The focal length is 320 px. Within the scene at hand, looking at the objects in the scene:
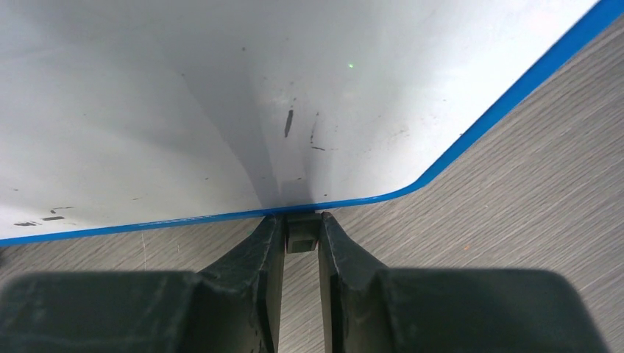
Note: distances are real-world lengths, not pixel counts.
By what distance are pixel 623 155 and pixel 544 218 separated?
56 mm

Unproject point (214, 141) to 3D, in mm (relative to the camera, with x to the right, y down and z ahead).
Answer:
(-30, -12, 101)

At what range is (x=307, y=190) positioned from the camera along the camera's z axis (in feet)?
0.46

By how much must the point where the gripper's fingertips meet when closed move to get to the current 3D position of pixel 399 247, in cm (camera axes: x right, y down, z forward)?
(5.3, 1.8, 2.4)

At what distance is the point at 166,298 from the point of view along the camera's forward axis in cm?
3.3

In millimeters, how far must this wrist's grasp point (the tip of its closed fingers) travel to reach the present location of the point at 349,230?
30

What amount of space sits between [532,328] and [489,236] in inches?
6.78

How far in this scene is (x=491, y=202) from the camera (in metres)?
0.17

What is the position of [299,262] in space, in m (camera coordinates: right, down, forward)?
(-0.005, 0.043, 0.166)

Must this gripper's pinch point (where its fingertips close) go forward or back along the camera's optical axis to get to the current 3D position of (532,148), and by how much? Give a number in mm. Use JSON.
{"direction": "forward", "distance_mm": 20}

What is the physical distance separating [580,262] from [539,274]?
0.731 ft

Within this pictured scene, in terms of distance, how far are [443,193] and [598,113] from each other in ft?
0.31

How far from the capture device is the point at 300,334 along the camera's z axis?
180 mm

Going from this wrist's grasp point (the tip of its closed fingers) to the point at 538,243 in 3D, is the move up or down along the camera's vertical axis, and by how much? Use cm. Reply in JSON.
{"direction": "down", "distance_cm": 1.9}

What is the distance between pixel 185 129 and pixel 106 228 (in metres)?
0.07

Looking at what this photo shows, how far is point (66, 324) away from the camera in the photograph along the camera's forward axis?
0.101 ft

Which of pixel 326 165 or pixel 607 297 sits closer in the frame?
pixel 326 165

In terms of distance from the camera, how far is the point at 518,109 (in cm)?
16.1

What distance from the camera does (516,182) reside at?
0.569 ft

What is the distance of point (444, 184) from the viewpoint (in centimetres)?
16.7

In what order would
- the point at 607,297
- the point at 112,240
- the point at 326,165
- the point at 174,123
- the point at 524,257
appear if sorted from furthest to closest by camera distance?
the point at 607,297, the point at 524,257, the point at 112,240, the point at 326,165, the point at 174,123

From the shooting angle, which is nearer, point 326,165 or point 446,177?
point 326,165

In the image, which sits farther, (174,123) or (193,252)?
(193,252)

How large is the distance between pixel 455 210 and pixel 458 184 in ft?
0.05

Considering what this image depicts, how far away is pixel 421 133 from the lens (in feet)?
0.37

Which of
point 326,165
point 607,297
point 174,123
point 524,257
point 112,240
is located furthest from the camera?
point 607,297

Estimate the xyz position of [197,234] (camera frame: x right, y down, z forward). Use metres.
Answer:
(-0.053, 0.026, 0.153)
